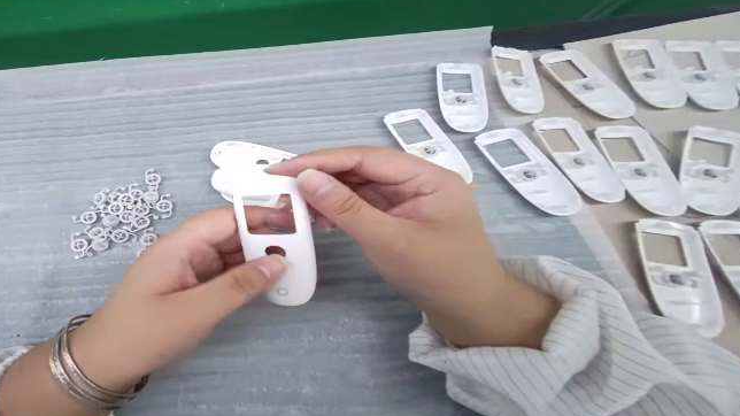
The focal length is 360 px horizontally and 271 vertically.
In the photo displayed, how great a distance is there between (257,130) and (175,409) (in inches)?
10.62

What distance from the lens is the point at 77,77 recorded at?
9.53 inches

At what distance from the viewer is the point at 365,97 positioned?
1.109ft

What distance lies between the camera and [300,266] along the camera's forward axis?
0.19 m

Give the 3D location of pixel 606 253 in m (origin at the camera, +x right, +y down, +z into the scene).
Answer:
(0.147, 0.038, 0.347)

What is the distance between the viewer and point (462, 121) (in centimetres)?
34.9

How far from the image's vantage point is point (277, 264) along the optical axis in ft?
0.59

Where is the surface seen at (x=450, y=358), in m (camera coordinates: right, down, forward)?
(0.032, 0.093, 0.213)

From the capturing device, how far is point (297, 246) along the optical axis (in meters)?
0.18

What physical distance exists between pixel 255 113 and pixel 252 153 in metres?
0.06

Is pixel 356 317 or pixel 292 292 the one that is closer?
pixel 292 292

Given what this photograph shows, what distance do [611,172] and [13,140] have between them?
1.588ft

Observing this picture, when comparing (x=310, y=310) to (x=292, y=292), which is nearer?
(x=292, y=292)

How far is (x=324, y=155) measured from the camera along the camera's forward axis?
0.18m

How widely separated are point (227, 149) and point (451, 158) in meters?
0.17

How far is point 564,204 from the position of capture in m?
0.34

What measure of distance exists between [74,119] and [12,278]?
0.18 m

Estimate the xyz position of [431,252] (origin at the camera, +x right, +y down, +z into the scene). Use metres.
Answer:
(0.023, 0.024, 0.184)

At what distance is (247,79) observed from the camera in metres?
0.31

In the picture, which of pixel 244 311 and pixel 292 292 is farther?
pixel 244 311

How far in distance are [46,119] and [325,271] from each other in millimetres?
291
